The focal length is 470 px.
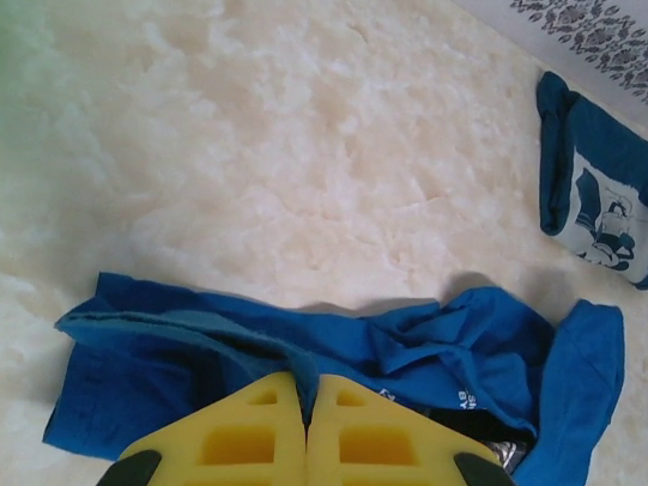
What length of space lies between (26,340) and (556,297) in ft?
1.678

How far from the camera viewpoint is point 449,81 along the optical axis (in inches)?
20.10

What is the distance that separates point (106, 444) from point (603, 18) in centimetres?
66.2

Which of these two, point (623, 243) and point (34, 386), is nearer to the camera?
point (34, 386)

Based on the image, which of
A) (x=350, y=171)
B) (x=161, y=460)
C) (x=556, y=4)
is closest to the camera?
(x=161, y=460)

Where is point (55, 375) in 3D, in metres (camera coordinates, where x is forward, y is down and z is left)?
(0.258, 0.074, 0.150)

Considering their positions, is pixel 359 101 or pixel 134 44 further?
pixel 359 101

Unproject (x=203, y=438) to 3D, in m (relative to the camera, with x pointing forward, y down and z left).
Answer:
(0.070, 0.029, 0.018)

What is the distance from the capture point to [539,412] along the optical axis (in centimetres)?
39.1

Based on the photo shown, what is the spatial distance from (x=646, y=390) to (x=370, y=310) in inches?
17.33

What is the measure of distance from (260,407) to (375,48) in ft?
1.449

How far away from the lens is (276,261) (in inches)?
13.77

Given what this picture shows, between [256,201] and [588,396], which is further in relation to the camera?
[588,396]

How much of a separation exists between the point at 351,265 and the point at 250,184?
10.5 cm

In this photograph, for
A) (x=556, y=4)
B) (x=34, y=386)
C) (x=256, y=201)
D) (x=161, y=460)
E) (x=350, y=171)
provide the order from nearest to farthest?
(x=161, y=460), (x=34, y=386), (x=256, y=201), (x=350, y=171), (x=556, y=4)

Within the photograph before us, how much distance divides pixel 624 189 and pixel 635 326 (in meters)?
0.177

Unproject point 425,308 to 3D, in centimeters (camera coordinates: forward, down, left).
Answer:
(41.2, 5.6, -8.7)

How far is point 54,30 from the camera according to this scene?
0.960 feet

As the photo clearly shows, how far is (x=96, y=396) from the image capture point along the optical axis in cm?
25.7

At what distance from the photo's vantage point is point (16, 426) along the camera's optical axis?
0.799 feet

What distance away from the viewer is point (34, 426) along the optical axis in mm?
248

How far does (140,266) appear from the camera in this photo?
0.295 m

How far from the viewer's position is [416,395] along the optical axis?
1.177 feet
